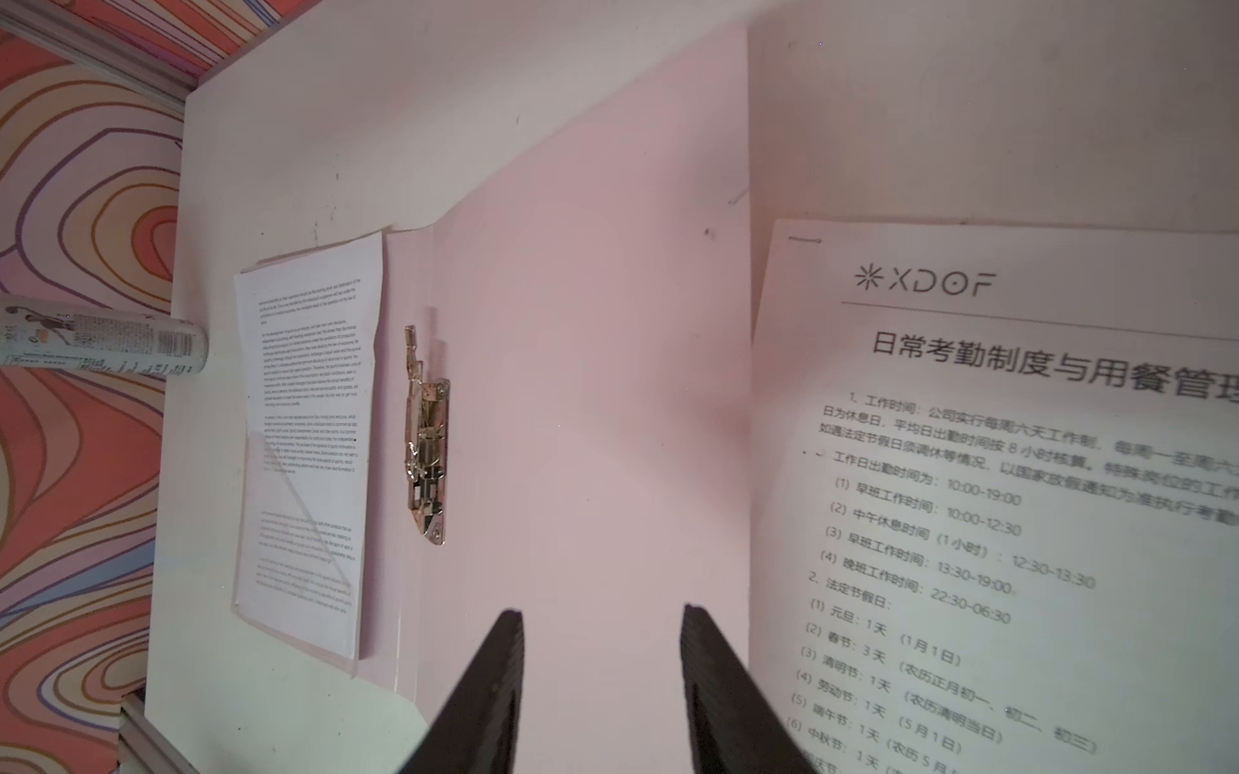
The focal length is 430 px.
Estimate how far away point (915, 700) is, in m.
0.165
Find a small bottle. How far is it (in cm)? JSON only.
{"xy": [139, 340], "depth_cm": 42.3}
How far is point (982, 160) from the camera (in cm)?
16.3
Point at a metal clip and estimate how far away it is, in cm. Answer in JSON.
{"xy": [428, 393], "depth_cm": 29.5}
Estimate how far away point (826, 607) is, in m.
0.180
